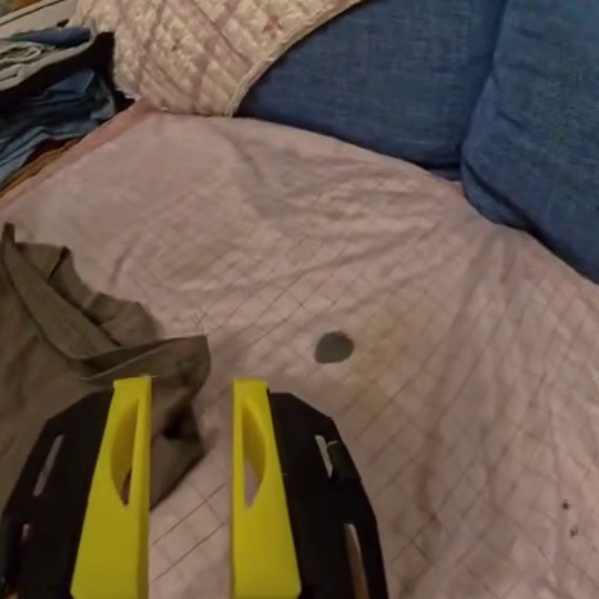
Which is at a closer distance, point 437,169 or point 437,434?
point 437,434

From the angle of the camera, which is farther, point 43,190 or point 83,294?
point 43,190

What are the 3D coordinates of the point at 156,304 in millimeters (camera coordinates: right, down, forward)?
(-120, 1, 293)

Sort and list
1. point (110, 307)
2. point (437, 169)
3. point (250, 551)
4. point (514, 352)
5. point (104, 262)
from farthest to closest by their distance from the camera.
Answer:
point (437, 169) > point (104, 262) > point (110, 307) > point (514, 352) > point (250, 551)

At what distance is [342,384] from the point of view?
9.25 inches

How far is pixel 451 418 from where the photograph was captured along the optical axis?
21.6 centimetres

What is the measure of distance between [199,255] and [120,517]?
294 mm

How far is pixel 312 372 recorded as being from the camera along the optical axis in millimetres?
241

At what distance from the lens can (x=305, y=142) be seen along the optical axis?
465 millimetres

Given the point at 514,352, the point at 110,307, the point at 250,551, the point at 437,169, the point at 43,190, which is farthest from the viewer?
the point at 43,190

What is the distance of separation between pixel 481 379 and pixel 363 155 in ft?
1.005

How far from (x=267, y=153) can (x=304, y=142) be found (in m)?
0.052

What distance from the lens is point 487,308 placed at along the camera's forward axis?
0.275 m

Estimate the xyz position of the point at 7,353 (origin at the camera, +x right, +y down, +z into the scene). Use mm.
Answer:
(-262, 37, 254)

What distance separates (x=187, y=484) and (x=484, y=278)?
283mm

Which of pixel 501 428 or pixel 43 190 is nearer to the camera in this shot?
pixel 501 428

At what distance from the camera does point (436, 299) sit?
285mm

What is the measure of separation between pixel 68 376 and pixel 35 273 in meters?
0.162

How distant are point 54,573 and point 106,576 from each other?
0.41 inches

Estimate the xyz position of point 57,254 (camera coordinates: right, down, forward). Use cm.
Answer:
(-26.7, -6.4, 35.2)

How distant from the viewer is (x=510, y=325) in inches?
10.36

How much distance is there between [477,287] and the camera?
0.292m

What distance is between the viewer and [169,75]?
551 mm
